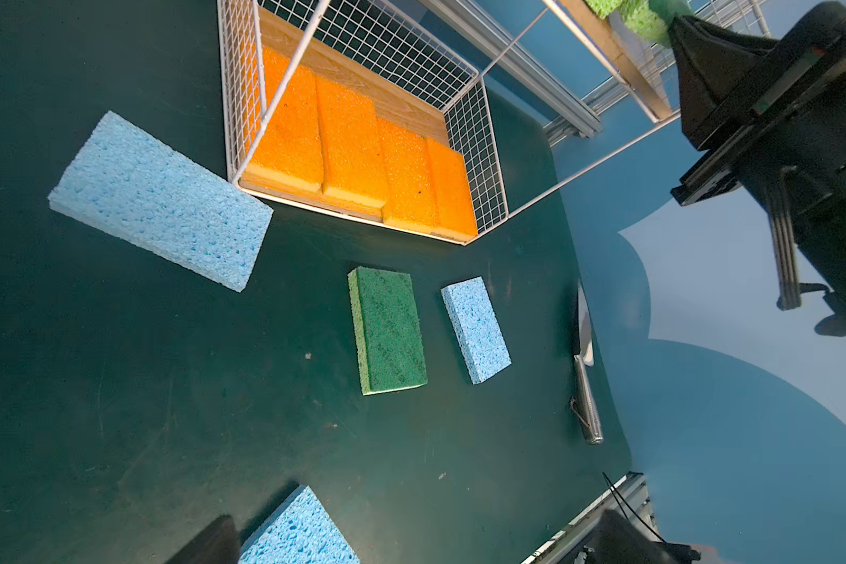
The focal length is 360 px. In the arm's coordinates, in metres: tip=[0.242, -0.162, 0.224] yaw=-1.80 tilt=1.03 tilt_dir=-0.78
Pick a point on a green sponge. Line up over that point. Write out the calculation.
Green sponge: at (387, 326)
Where the gripper would land: (218, 475)
Error right in the image: about 0.125 m
Error up in the image: about 0.121 m
Image right, in the arm's axes = (cos(yaw), sin(yaw)) = (cos(-1.80), sin(-1.80)) = (-0.227, -0.974)
Image up, in the arm's axes = (-sin(yaw), cos(yaw)) = (0.974, -0.227)
Move = error right * image right + error up * image up = 0.125 * (-0.227, -0.974) + 0.121 * (0.974, -0.227) = (0.089, -0.149) m
Target = tip + move = (0.242, -0.162) + (0.089, -0.149) = (0.331, -0.311) m
Distance to move = sqrt(0.089^2 + (-0.149)^2) = 0.174 m
Lined up already (within 0.02 m)? 0.174 >= 0.02, so no
